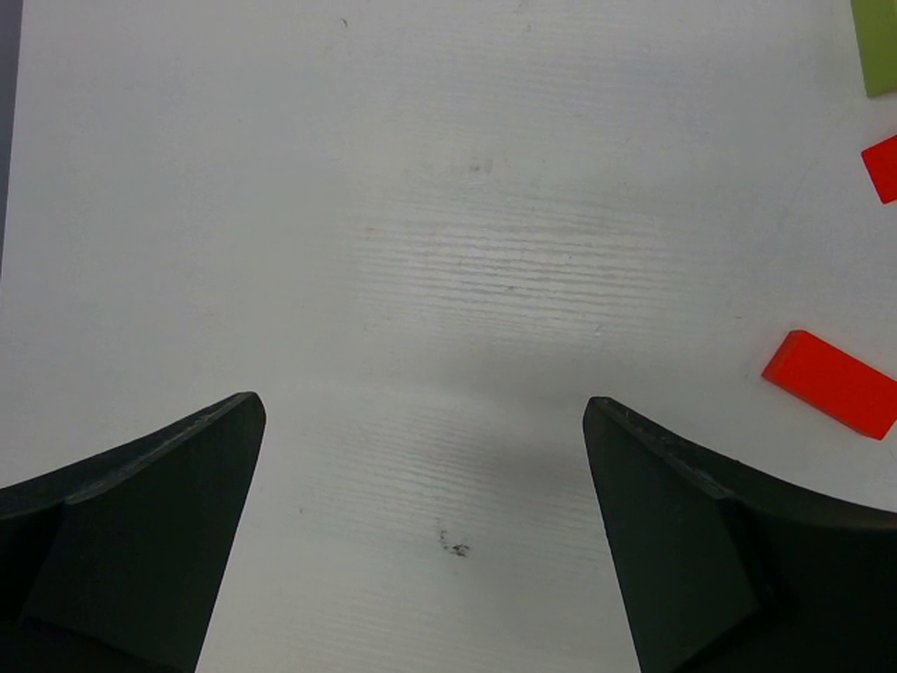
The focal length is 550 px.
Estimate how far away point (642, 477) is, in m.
0.108
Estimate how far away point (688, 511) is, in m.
0.088
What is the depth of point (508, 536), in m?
0.264
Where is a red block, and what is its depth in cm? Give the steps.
Location: (831, 383)
Opposite edges: (821, 412), (851, 357)
Apparent span = √((851 − 821)² + (412 − 357)²) = 63 px
Actual span ≈ 2.6 cm
Depth = focal length × actual span ÷ apparent span = 550 × 2.6 ÷ 63 = 22.7 cm
